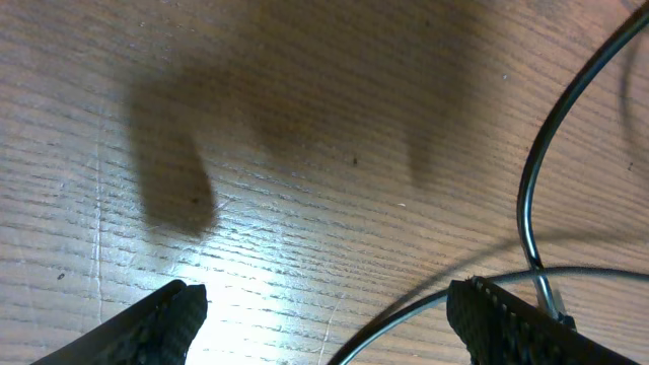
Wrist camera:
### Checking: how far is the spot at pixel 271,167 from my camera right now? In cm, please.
~11.2 cm

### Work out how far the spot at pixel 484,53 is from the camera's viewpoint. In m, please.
~0.119 m

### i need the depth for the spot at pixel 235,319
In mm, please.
~125 mm

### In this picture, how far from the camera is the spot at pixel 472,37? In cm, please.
~11.6 cm

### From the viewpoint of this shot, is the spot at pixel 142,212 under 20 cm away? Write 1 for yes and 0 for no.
1

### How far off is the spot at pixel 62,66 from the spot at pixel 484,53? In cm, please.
~13.4 cm

